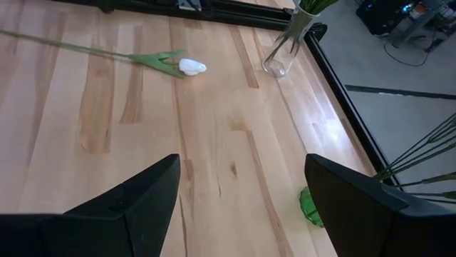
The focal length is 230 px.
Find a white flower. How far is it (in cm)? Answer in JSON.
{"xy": [190, 67], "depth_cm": 41.4}
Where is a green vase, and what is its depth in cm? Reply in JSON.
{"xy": [308, 206], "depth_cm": 33.6}
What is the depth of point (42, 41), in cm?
38.1
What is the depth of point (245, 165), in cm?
35.9
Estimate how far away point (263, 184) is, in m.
0.350
